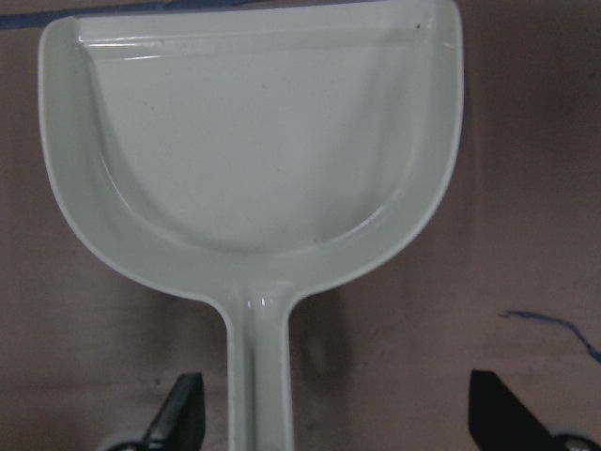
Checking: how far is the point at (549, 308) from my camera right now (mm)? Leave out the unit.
279
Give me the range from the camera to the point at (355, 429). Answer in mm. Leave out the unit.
283
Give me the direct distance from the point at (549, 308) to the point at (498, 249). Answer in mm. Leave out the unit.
51
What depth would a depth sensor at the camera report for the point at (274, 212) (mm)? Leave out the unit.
273
